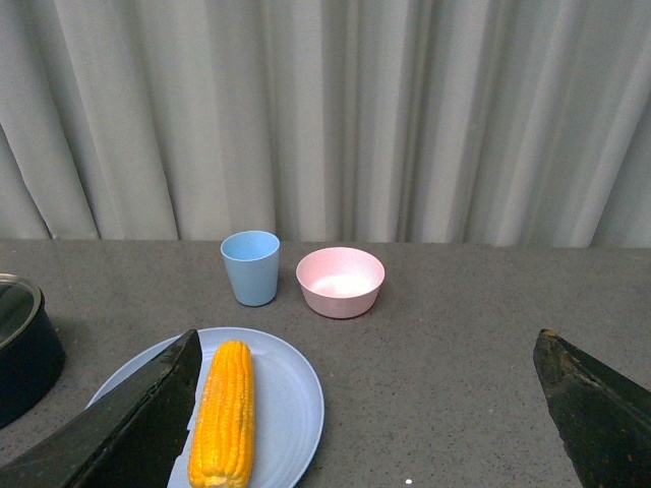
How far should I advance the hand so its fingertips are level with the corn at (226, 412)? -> About 15.7 centimeters.
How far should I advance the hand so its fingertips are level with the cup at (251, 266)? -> About 35.4 centimeters.
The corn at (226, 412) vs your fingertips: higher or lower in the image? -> Lower.
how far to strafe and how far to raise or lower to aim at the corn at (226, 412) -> Left: 9.5 centimeters; down: 23.0 centimeters.
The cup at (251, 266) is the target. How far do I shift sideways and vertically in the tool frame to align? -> Left: 10.3 centimeters; down: 20.6 centimeters.
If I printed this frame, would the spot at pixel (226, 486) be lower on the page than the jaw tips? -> Yes.
